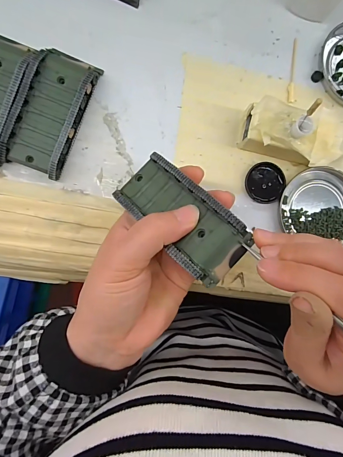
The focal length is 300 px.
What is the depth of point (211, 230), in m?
0.187
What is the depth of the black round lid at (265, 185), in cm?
26.8
